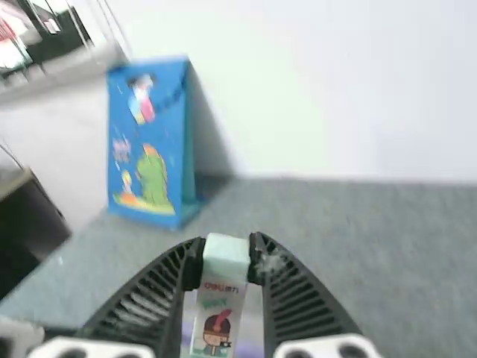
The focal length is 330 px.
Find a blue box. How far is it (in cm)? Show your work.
Location: (153, 142)
Endpoints: (145, 62), (154, 224)
Span in the image = sqrt((154 - 145)**2 + (224 - 62)**2) = 162 px
True span ~ 27.0 cm
Distance from the camera = focal length * true span / span in the image = 330 * 27.0 / 162 = 55.0 cm
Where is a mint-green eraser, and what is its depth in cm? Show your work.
Location: (223, 262)
Endpoints: (197, 294), (244, 301)
Span in the image = sqrt((244 - 197)**2 + (301 - 294)**2) = 48 px
True span ~ 1.7 cm
Distance from the camera = focal length * true span / span in the image = 330 * 1.7 / 48 = 11.7 cm
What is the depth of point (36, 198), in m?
1.076
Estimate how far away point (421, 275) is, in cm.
34.5
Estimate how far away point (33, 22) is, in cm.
63.7
